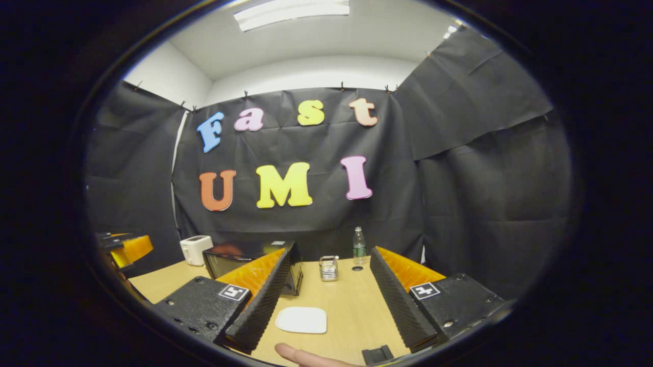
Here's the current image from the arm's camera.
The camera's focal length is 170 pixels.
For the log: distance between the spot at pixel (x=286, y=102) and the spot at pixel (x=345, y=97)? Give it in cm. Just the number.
49.1

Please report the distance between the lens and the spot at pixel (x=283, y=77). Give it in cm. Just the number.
128.5

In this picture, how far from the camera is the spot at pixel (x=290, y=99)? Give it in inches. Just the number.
45.6

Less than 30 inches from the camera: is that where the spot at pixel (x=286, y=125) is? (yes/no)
No

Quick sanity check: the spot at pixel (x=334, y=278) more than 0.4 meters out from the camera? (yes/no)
Yes

